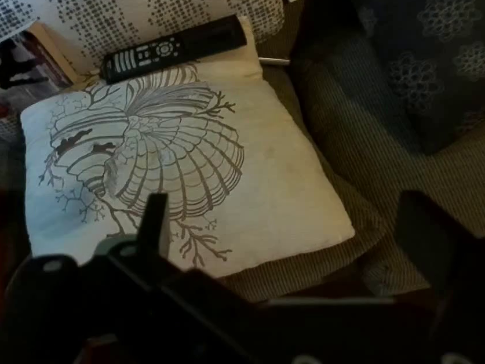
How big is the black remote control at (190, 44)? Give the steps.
True size ~ 23.8 cm
Edge pixels: (100, 73), (242, 29)
Apparent size = sqrt((242 - 100)**2 + (73 - 29)**2) = 149 px
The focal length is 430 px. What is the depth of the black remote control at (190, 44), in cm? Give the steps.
Distance = focal length * true size / apparent size = 430 * 23.8 / 149 = 68.7 cm
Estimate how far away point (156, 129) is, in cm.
58.2
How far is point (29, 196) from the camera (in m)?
0.59
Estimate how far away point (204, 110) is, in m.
0.59
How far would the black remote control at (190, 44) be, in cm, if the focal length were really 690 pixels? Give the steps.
Distance = focal length * true size / apparent size = 690 * 23.8 / 149 = 110.2 cm
